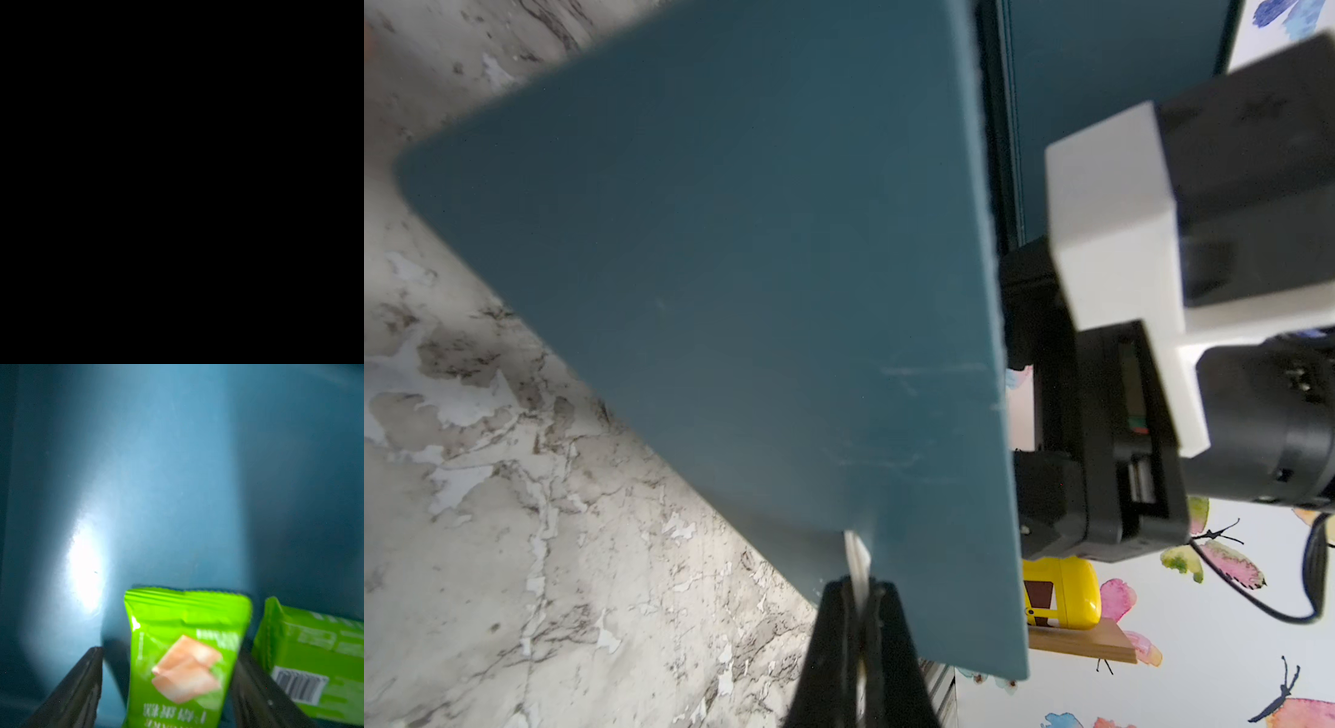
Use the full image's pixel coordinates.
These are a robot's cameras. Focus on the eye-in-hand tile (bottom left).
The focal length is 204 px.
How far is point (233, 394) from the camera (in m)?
0.08
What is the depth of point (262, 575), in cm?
9.5
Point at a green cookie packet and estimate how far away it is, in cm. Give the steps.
Location: (183, 657)
Endpoints: (131, 657), (236, 659)
Span in the image = √((236 − 131)² + (659 − 657)²) = 105 px
Real span ≈ 4.4 cm
Depth = focal length × real span ÷ span in the image = 204 × 4.4 ÷ 105 = 8.5 cm
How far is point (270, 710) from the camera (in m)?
0.07
